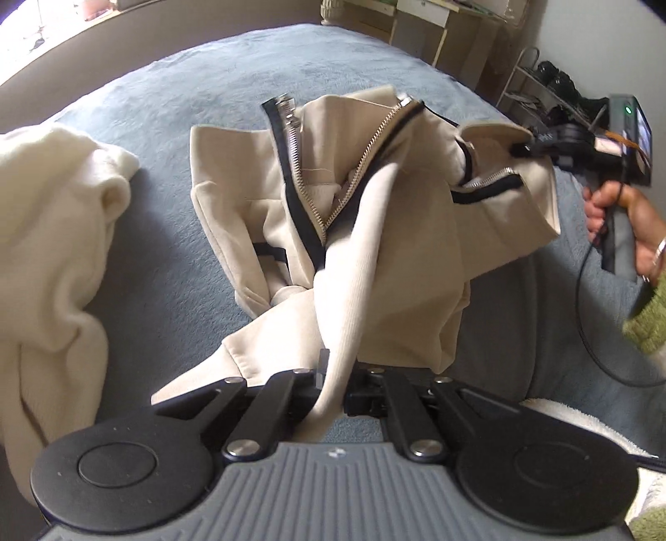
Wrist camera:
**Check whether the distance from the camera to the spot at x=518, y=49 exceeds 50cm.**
Yes.

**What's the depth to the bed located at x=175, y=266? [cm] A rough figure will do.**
The camera is 32cm from the bed located at x=175, y=266.

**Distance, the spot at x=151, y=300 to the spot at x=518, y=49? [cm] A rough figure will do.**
Around 169cm, point to point.

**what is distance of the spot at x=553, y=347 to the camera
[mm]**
That's 339mm.

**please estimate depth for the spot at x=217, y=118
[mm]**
Approximately 469mm.

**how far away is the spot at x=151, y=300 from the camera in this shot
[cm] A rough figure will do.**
30cm from the camera.

